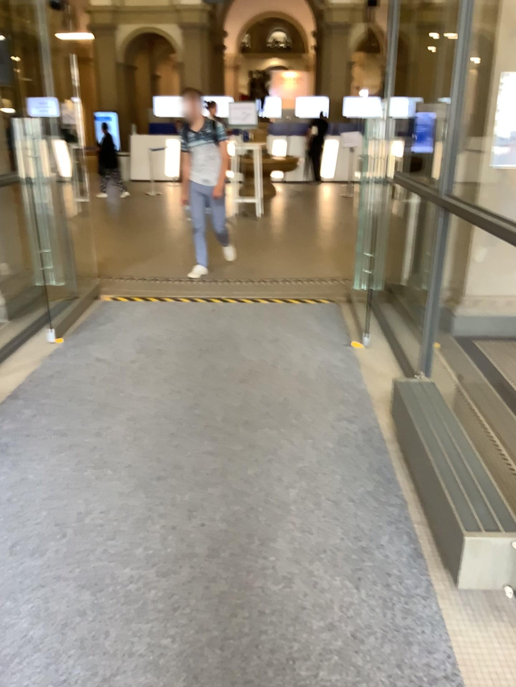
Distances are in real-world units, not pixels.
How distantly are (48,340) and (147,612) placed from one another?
9.01 feet

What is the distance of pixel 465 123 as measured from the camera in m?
3.99

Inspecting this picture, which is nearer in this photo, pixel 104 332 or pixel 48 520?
pixel 48 520

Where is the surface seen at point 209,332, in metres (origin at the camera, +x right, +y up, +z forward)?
(-0.38, 0.07, 4.39)

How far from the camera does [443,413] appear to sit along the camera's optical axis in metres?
2.55

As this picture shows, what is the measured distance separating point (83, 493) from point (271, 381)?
144 centimetres

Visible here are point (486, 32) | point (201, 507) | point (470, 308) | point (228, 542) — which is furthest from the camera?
point (470, 308)

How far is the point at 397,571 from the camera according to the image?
205 centimetres

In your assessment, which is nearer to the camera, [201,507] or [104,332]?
[201,507]

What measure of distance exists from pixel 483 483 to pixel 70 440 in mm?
1959

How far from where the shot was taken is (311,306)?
4.98 meters

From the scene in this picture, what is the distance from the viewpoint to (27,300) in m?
4.66

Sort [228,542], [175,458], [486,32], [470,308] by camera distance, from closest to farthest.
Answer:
1. [228,542]
2. [175,458]
3. [486,32]
4. [470,308]

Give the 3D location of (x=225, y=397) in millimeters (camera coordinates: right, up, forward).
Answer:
(-196, -327, 3373)

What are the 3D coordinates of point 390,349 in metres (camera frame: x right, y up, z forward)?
(0.92, -0.05, 4.05)

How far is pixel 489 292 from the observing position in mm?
4309

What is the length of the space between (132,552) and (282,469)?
2.64ft

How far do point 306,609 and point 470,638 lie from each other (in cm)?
51

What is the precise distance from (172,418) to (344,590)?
1.45 m

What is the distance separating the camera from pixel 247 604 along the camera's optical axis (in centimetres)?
192

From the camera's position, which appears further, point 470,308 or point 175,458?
point 470,308

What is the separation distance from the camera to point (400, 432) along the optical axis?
253 cm

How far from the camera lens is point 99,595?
6.41 feet
